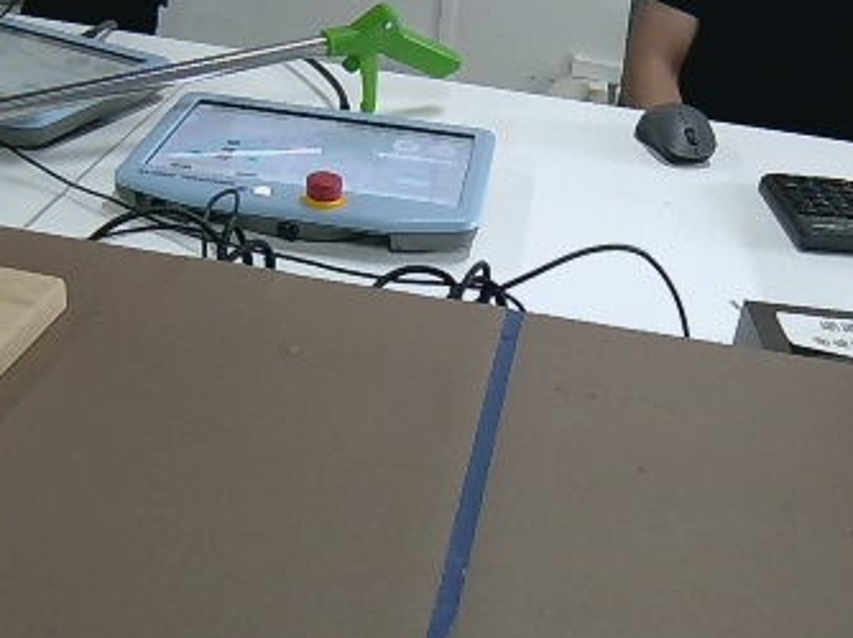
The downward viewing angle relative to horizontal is 31°.
